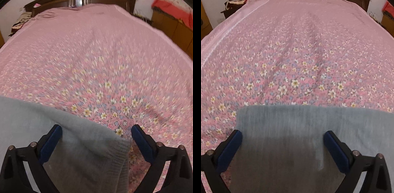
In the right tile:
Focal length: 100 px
Query: Is the separation between the bed at pixel [286, 39] and the camera under 0.13m? Reply YES or NO.
Result: NO.
Query: Is the separation between the pants at pixel [294, 130] and the camera under 0.046m? Reply YES or NO.
Result: NO.
Query: Is the separation between point [330, 110] and the camera under 0.04m? Reply YES or NO.
Result: NO.
